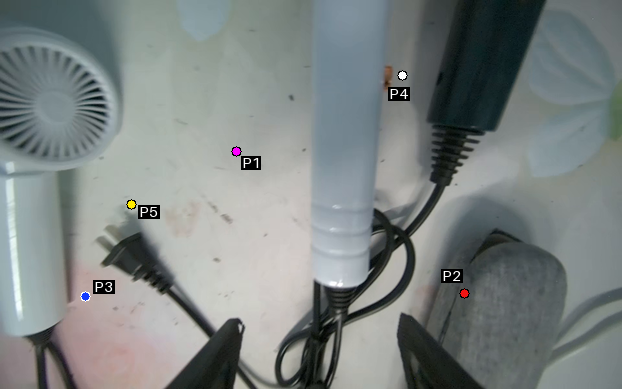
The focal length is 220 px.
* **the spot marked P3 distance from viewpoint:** 0.188 m
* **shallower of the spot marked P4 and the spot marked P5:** the spot marked P4
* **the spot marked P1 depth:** 0.147 m
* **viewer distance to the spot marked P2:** 0.118 m
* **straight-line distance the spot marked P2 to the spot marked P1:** 0.157 m
